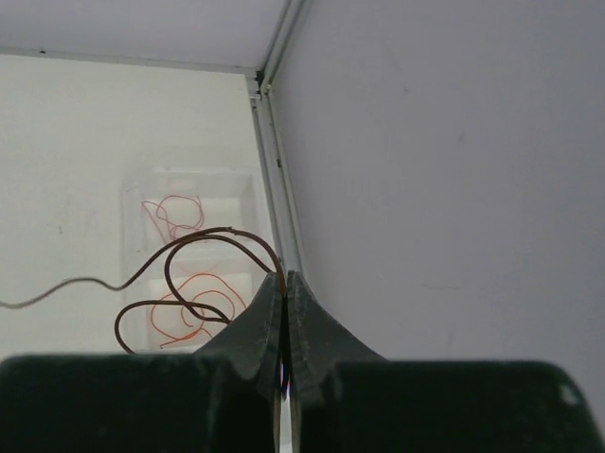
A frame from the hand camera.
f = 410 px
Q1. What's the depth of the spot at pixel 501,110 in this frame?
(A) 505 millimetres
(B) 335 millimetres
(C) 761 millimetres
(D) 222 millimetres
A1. B

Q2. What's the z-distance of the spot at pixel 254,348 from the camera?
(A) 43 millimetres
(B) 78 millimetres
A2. B

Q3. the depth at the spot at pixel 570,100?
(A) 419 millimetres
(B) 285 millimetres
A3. B

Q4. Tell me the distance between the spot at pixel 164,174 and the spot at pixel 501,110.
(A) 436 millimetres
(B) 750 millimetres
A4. A

